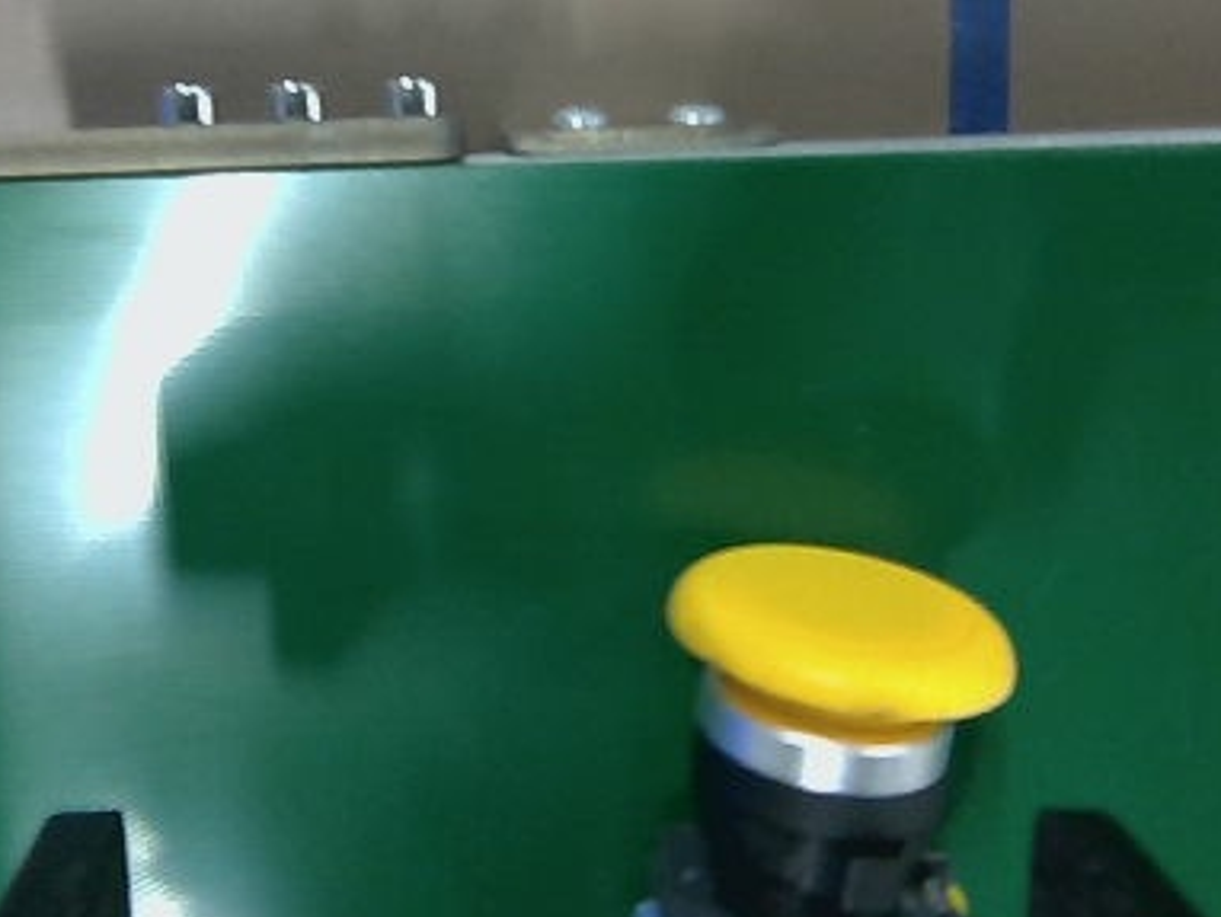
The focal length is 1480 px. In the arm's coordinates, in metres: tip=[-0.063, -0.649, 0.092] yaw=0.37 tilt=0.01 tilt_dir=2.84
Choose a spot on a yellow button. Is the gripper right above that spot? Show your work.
Yellow button: at (848, 640)
Spot straight below the gripper: (576, 713)
Error right in the picture ≈ 0.033 m
Error up in the picture ≈ 0.013 m
Picture right, in the arm's axes = (cos(yaw), sin(yaw)) = (cos(0.37), sin(0.37)) = (0.932, 0.362)
Picture up, in the arm's axes = (-sin(yaw), cos(yaw)) = (-0.362, 0.932)
Move = error right * picture right + error up * picture up = 0.033 * (0.932, 0.362) + 0.013 * (-0.362, 0.932) = (0.026, 0.024) m
New position = tip + move = (-0.063, -0.649) + (0.026, 0.024) = (-0.037, -0.625) m
Distance to move = sqrt(0.026^2 + 0.024^2) = 0.035 m
Lined up (within 0.02 m)? 0.035 >= 0.02, so no
